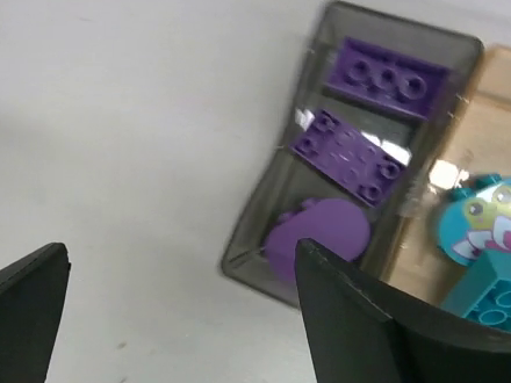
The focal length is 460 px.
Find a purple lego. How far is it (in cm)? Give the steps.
Location: (389, 80)
Edges: (378, 106), (395, 52)
Size in pixels = sqrt((395 - 378)**2 + (106 - 52)**2) = 57 px
Physical size ~ 3.2 cm
Depth = focal length * physical size / size in pixels = 460 * 3.2 / 57 = 25.8 cm
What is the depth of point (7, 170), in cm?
37.6
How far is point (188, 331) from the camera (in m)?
0.33
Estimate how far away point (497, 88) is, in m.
0.26
